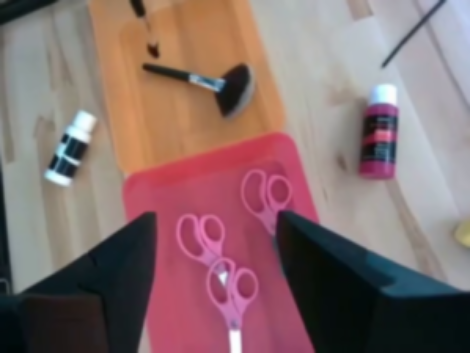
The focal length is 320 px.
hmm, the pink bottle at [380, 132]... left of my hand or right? Right
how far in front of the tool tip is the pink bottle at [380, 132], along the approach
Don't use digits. Twenty-two centimetres
